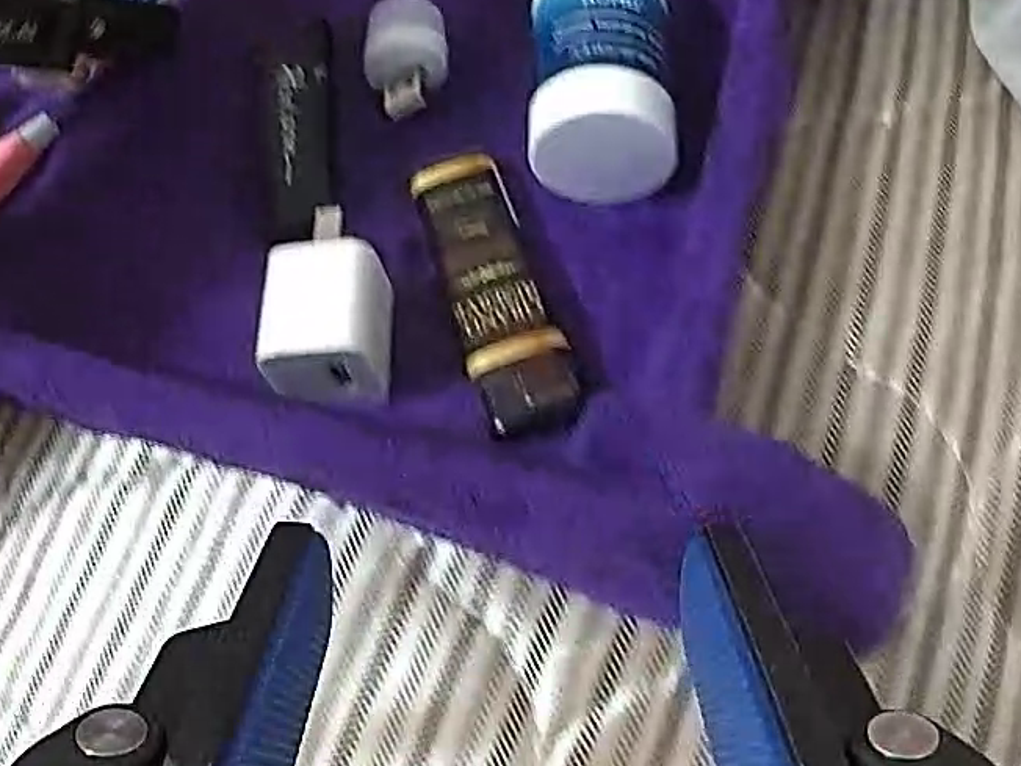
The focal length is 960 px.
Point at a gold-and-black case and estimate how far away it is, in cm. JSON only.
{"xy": [497, 289], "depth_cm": 22.3}
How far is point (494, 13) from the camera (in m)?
0.28
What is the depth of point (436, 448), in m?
0.18
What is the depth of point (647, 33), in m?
0.23
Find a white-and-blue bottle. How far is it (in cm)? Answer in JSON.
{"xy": [602, 61], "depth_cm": 22.2}
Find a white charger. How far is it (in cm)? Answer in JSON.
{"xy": [328, 320], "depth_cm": 20.6}
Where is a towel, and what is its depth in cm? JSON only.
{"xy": [176, 414], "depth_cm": 19.5}
